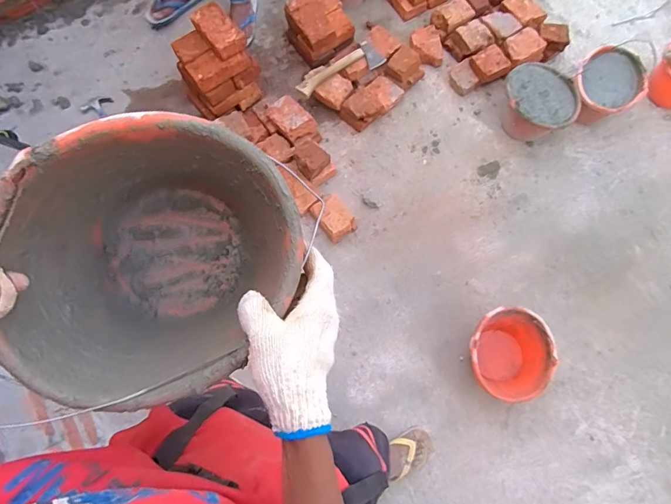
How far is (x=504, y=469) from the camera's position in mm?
1174

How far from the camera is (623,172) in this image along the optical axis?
1369 mm

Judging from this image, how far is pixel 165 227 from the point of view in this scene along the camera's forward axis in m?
0.48

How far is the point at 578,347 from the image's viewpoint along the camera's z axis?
1.26 m

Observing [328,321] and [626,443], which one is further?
[626,443]

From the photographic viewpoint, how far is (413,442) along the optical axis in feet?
3.90

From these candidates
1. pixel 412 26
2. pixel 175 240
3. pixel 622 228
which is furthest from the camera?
pixel 412 26

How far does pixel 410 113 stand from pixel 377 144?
169mm

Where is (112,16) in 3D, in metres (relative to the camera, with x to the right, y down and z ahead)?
(-0.879, -0.927, 1.629)

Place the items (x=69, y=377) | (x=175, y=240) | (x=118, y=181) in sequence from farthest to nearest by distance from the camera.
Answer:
(x=175, y=240), (x=118, y=181), (x=69, y=377)

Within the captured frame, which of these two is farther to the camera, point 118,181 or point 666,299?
point 666,299

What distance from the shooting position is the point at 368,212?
1.40 meters

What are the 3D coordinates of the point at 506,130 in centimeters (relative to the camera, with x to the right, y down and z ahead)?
(58.6, -41.7, 141.8)

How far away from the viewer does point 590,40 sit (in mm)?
1477

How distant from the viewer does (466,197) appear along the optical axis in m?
1.38

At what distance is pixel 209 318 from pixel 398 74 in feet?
3.99

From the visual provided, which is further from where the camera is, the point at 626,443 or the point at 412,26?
the point at 412,26

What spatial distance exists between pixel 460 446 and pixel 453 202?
0.75m

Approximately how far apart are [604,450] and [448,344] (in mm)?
506

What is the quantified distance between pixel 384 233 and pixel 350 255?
0.14 metres

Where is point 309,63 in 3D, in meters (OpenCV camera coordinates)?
(-0.093, -0.675, 1.480)

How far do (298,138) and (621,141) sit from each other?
3.568 feet

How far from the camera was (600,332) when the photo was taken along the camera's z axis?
125.6 centimetres
